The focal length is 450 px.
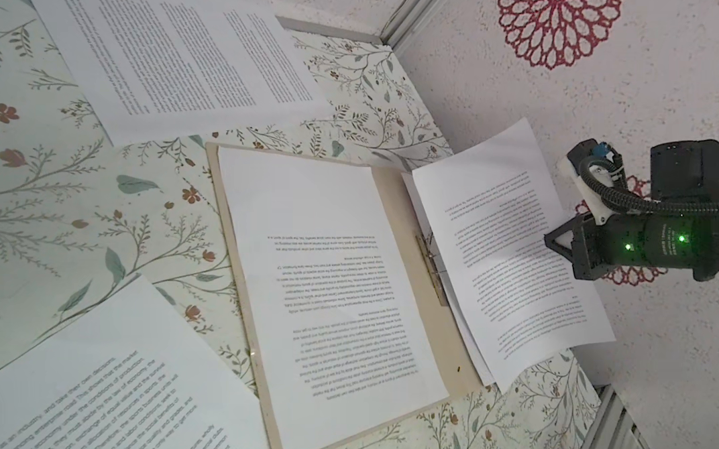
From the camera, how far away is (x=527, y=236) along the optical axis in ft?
1.915

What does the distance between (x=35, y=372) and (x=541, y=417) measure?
0.545m

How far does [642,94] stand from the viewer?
2.066ft

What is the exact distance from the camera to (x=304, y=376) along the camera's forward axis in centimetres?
42.3

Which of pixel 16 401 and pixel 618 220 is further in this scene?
pixel 618 220

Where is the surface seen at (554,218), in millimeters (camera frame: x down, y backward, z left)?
(-7, -578, -266)

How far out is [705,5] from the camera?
21.87 inches

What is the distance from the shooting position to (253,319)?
1.387 ft

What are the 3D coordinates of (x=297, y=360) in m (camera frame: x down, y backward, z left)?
(0.117, -0.427, 0.053)

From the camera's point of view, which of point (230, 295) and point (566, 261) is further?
point (566, 261)

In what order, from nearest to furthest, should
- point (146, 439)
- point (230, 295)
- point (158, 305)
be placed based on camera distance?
point (146, 439) → point (158, 305) → point (230, 295)

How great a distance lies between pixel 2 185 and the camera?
14.64 inches

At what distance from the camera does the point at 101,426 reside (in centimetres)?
32.8

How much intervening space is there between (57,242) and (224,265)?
12.0 cm

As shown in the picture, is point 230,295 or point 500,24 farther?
point 500,24

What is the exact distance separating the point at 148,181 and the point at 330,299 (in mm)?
196

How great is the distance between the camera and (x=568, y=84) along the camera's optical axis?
0.704 m

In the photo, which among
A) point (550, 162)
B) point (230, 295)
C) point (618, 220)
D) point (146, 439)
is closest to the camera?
point (146, 439)

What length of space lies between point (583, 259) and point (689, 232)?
0.114 m

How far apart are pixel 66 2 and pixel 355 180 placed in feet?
1.090

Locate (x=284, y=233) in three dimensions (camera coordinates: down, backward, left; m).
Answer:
(0.009, -0.490, 0.074)

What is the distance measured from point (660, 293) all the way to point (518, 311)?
280 millimetres

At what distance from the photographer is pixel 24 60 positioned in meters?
0.431
